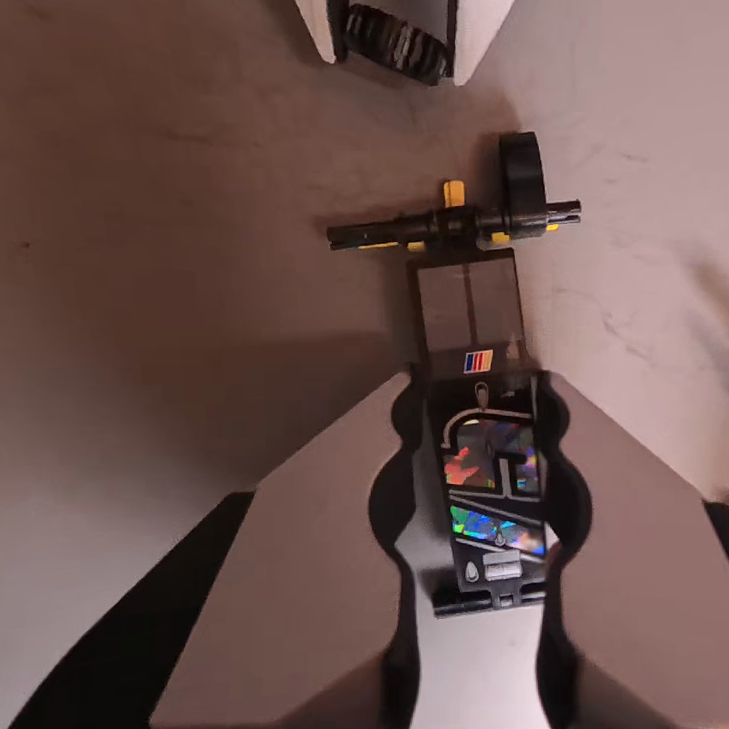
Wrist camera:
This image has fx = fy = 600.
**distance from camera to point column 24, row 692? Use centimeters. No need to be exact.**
18 cm

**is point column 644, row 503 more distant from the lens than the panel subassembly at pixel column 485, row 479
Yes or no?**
no

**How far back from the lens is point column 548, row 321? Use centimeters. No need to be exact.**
15 cm

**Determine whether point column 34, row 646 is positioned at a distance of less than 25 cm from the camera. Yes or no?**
yes

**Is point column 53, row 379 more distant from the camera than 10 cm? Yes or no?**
yes

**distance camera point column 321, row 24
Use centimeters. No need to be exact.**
13 cm

